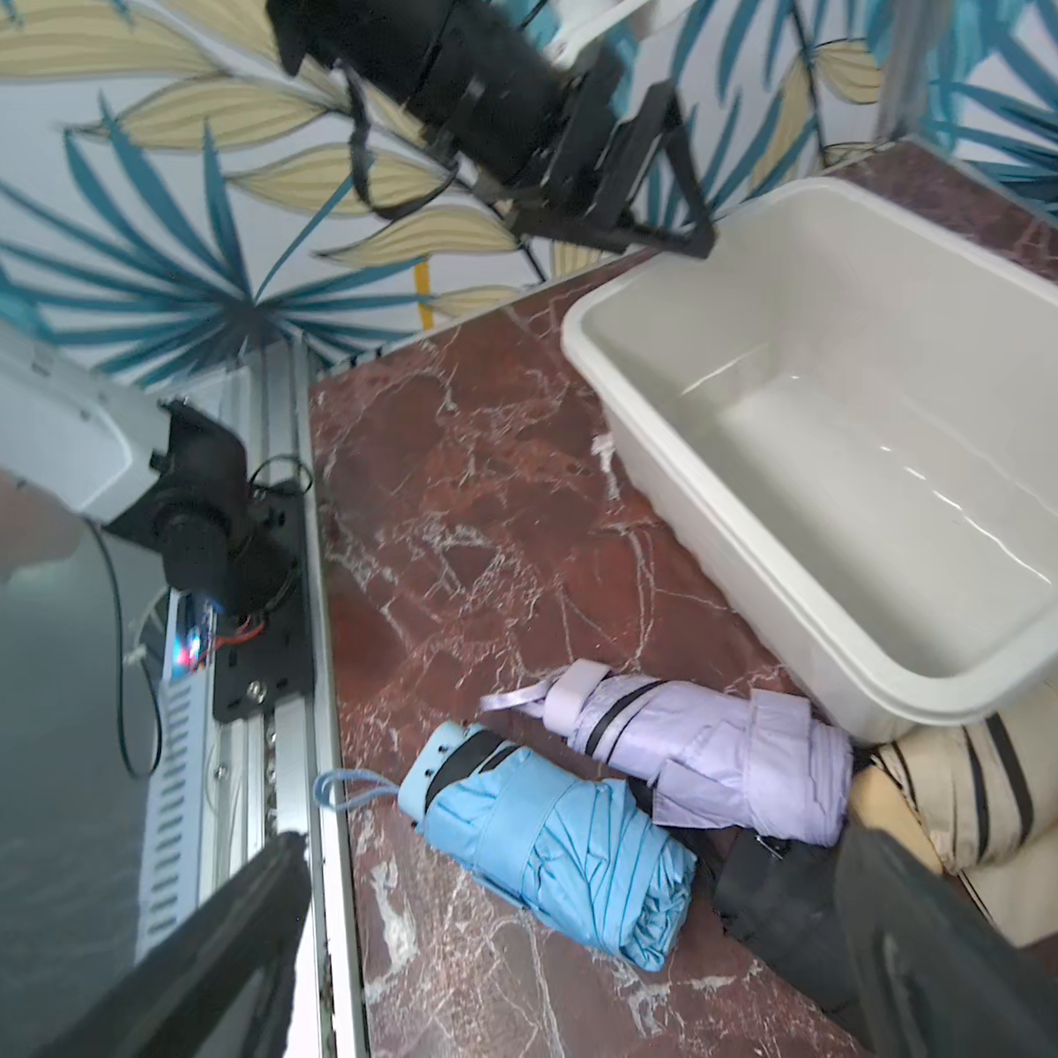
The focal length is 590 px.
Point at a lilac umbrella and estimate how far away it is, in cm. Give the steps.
Pixel: (707, 751)
Endpoints: (549, 731), (851, 780)
Size in pixels = √((851 − 549)² + (780 − 731)²) = 306 px
True size ≈ 15.8 cm
Distance = focal length × true size ÷ size in pixels = 590 × 15.8 ÷ 306 = 30.5 cm
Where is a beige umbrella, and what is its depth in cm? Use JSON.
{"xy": [983, 779], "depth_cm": 28.9}
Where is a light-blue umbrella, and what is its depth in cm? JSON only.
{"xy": [523, 826], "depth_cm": 30.7}
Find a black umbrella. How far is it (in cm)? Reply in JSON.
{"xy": [771, 897], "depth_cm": 27.8}
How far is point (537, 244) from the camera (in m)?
0.69
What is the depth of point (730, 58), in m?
0.61
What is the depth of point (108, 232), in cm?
54.9
